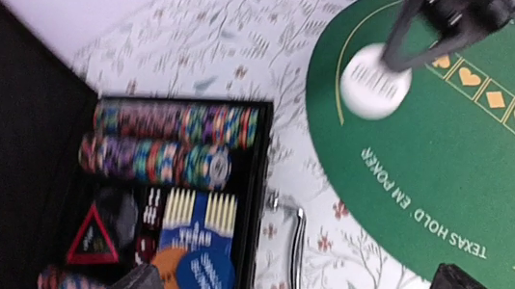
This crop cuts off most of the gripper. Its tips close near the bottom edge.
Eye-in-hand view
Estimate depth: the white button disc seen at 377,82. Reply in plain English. 222 millimetres from the camera.
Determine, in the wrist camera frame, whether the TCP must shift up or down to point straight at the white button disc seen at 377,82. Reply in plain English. Go up to aim at the white button disc seen at 377,82.
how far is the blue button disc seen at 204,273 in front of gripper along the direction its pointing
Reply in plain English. The blue button disc seen at 204,273: 97 millimetres.
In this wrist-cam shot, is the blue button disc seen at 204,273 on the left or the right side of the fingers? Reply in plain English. Left, judging by the image.
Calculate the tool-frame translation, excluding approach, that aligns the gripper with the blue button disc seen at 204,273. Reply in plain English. To center the blue button disc seen at 204,273 on the tool axis, the gripper moves 73 millimetres to the left and 121 millimetres down.
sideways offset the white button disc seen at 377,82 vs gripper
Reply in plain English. It comes to 55 millimetres to the right.
